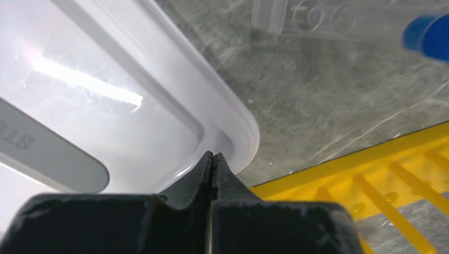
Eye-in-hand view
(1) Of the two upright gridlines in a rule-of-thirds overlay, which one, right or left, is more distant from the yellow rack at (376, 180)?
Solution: Left
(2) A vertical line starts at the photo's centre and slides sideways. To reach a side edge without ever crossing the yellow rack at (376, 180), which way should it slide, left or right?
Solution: Left
